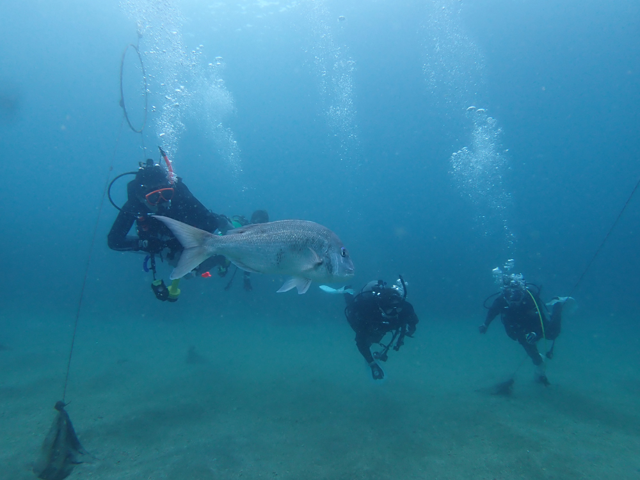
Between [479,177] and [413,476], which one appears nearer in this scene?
[413,476]

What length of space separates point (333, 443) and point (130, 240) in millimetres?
5052

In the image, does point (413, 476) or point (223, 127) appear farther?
point (223, 127)

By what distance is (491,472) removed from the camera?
4527 millimetres

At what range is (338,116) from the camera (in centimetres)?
7638

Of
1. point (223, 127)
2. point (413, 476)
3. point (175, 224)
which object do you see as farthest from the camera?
point (223, 127)

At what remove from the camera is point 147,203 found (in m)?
3.99

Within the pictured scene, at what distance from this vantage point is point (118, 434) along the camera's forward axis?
225 inches

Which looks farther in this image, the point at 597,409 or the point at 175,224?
the point at 597,409

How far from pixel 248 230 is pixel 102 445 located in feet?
19.0

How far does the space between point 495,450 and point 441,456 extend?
3.26ft

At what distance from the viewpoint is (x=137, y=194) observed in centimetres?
404

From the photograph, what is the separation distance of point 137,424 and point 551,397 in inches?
419

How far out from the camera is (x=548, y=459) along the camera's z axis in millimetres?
4777

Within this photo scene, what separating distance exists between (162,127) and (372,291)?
1671 inches

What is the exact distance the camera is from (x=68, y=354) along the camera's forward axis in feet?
44.5

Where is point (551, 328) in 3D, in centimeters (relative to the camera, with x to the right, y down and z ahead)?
(679, 258, 838)

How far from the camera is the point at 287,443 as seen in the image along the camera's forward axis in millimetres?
5523

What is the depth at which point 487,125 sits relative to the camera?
68000 millimetres

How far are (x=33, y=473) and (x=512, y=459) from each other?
25.2 feet

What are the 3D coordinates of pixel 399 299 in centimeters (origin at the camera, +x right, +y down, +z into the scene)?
(159, 121, 575)

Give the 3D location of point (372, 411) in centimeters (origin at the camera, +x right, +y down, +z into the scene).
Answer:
(126, 416, 692)

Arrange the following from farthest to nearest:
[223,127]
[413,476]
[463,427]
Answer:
1. [223,127]
2. [463,427]
3. [413,476]
